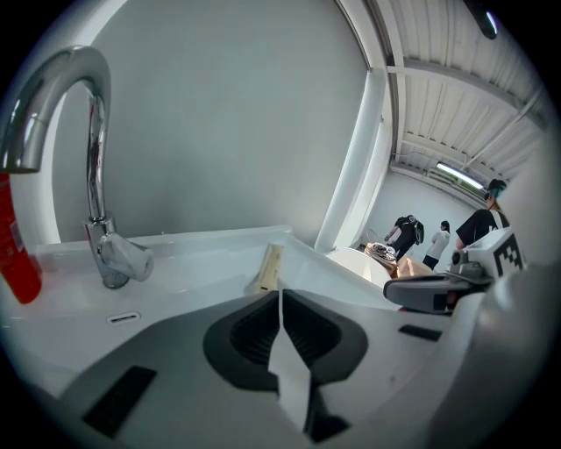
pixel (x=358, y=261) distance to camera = 146.6 centimeters
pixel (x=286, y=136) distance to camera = 50.1 centimeters
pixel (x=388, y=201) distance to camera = 286.5 centimeters
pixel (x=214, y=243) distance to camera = 32.5 centimeters
